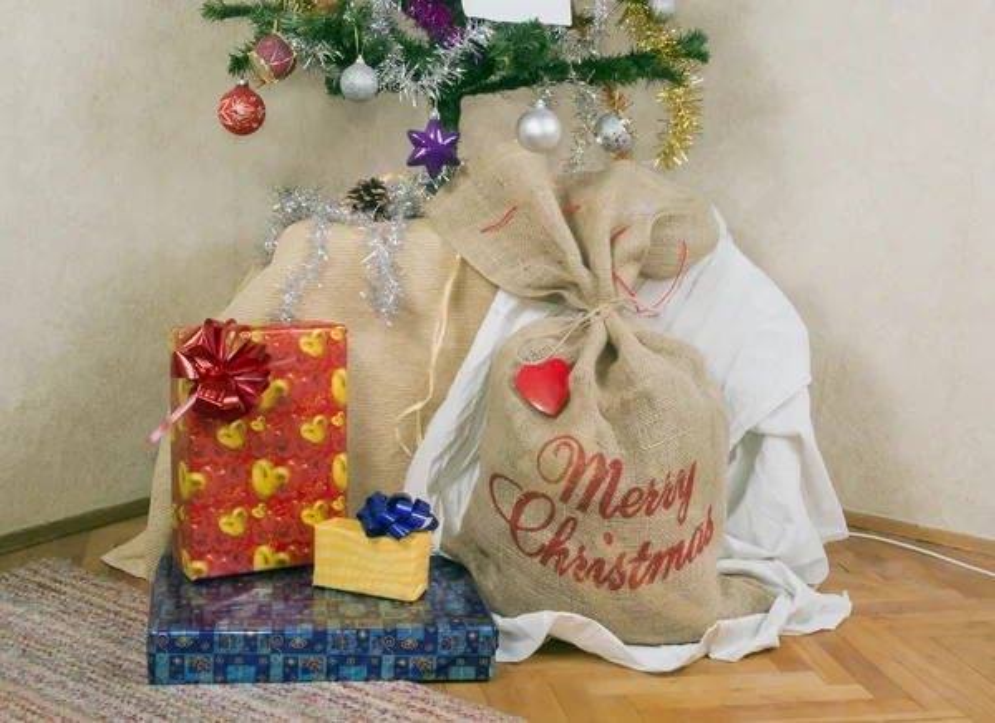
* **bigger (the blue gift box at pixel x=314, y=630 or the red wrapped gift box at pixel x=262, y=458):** blue gift box
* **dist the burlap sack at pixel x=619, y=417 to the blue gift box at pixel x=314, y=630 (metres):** 0.44
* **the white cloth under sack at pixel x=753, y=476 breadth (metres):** 0.60
